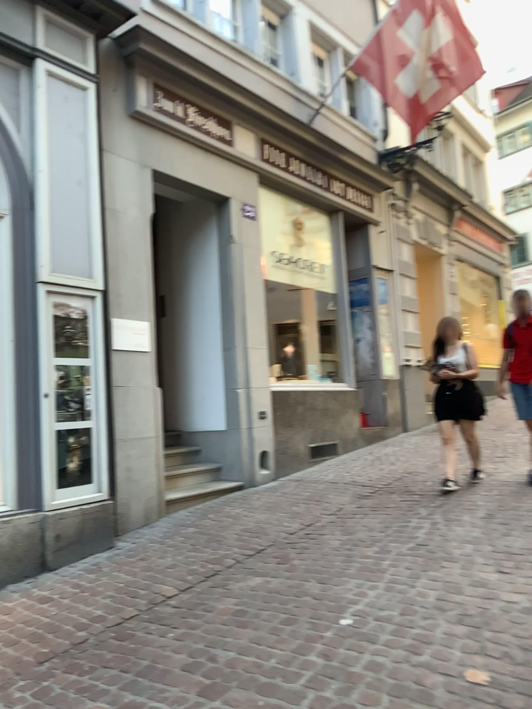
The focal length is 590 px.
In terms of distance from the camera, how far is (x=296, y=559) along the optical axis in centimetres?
366

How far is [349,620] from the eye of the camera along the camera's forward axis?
272 cm

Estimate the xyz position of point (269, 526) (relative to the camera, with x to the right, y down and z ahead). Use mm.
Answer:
(30, 1374, 4492)

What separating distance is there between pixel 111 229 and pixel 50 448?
1.86 meters

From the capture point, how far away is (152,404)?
4992 mm

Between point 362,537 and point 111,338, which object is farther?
point 111,338

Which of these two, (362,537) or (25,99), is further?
(25,99)

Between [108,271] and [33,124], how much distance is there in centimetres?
121

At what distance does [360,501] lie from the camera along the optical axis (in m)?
4.83

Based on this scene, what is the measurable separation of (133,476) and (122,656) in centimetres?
228

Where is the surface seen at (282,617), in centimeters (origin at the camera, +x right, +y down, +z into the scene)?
(9, 131, 283)

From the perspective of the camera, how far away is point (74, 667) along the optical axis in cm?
260

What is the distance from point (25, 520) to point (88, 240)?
6.98 feet

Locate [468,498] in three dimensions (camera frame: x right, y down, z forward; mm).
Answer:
(1559, 1163, 4496)

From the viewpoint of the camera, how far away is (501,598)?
9.22ft

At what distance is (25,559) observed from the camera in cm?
389

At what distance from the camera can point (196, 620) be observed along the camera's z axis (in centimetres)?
292

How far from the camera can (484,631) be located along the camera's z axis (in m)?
2.51

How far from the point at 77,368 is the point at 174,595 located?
1.92 m

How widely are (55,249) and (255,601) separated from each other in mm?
2875
